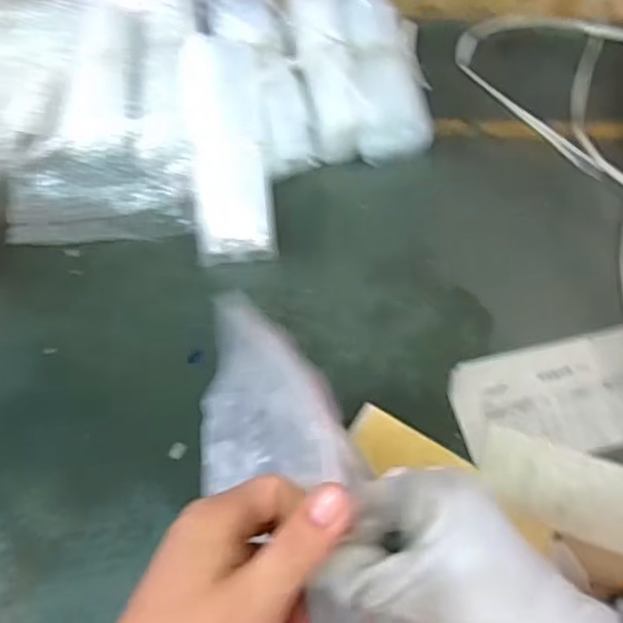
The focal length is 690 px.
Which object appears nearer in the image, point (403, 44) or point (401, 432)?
point (401, 432)

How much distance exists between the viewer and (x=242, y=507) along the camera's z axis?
322 mm

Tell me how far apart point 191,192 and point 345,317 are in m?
0.207

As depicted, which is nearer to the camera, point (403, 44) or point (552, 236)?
point (552, 236)

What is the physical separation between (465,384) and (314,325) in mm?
154

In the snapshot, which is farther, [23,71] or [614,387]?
[23,71]

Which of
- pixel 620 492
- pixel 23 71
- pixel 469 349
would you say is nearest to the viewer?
pixel 620 492

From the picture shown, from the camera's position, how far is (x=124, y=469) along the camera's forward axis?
616 mm

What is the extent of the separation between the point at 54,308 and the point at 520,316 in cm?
45.9

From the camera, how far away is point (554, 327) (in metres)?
0.658

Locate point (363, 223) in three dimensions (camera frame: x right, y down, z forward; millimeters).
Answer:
(56, -95, 732)

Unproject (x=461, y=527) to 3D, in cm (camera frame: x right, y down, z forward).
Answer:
(6.3, 9.0, 29.2)

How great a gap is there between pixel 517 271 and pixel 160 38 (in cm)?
47.2

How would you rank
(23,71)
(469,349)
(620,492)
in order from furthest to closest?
1. (23,71)
2. (469,349)
3. (620,492)

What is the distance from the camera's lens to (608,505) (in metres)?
0.586

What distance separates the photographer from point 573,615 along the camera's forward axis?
27.9 cm

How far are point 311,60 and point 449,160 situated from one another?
198mm

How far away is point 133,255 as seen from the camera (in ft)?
2.335

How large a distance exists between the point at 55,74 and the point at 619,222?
2.041ft

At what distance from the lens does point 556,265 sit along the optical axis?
67.3cm

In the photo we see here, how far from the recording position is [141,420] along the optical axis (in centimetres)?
63.5

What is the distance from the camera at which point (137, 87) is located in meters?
0.759

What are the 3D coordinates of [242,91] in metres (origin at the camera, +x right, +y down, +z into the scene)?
(-0.073, -0.233, 0.718)
